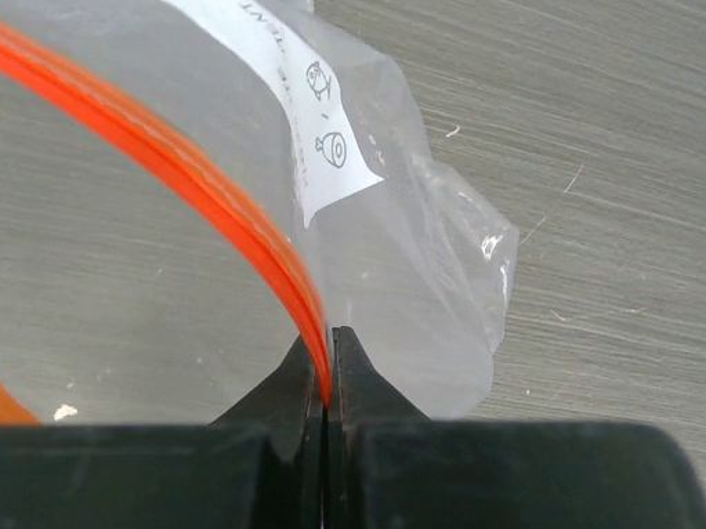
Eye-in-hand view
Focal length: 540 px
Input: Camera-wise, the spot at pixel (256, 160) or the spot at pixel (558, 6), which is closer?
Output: The spot at pixel (256, 160).
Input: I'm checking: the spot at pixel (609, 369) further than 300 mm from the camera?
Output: Yes.
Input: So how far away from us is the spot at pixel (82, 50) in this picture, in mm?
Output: 302 mm.
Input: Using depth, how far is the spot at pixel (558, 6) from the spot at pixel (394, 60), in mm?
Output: 142 mm.
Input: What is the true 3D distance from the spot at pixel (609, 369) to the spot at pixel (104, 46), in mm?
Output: 369 mm.
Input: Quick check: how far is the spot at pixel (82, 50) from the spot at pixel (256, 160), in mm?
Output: 115 mm.
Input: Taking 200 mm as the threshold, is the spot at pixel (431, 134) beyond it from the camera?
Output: Yes.
